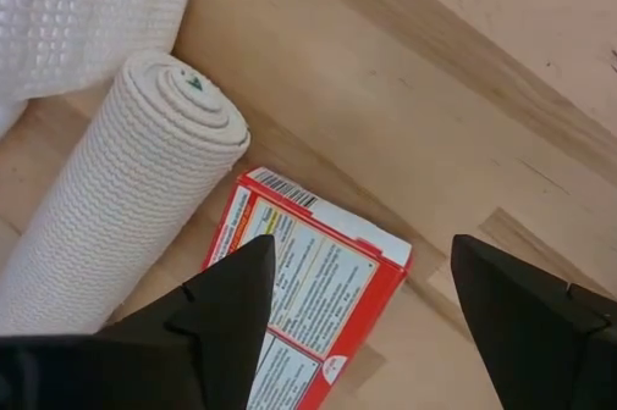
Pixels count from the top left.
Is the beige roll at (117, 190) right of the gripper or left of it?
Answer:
left
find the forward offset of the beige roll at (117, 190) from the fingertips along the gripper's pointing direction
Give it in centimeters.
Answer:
about 3.9 cm
